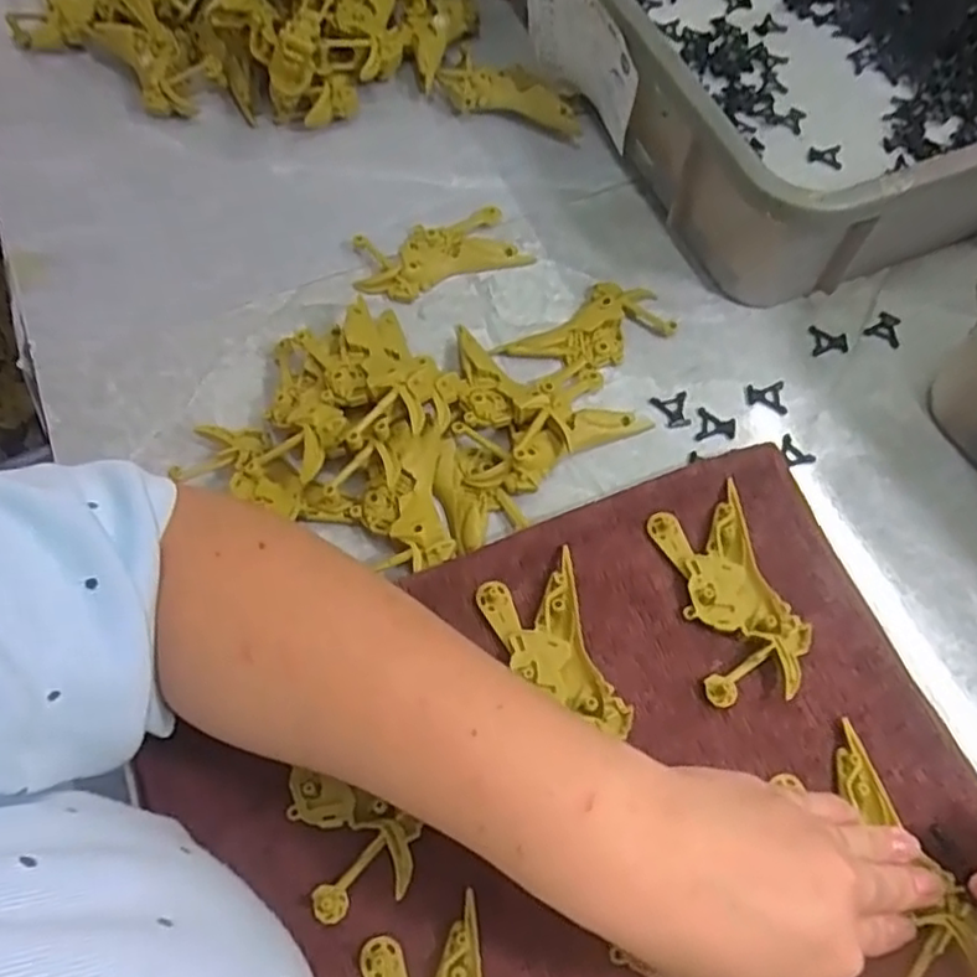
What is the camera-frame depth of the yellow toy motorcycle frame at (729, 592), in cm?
38.3
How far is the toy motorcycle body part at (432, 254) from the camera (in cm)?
48.5
